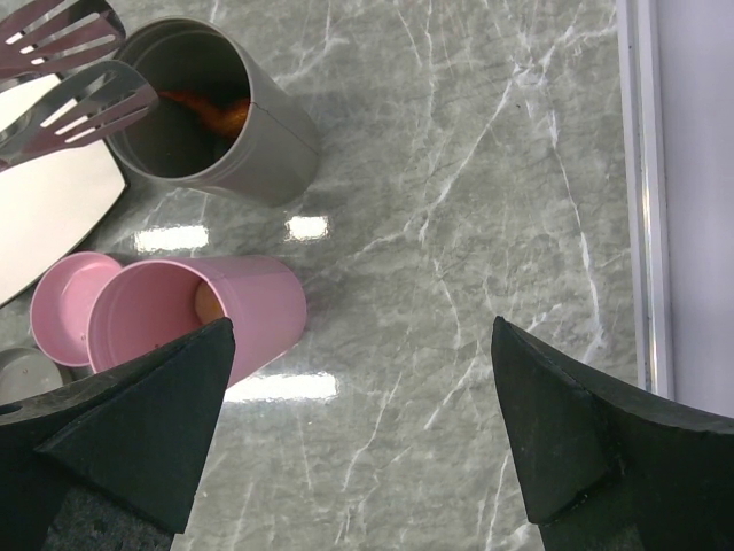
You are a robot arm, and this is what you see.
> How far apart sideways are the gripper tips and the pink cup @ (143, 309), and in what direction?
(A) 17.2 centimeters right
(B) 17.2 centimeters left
B
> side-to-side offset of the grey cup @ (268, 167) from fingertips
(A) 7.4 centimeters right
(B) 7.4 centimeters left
B
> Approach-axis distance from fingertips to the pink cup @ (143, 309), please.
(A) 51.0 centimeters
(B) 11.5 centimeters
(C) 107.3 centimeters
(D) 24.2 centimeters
B
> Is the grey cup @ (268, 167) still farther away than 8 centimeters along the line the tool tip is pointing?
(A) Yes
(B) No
A
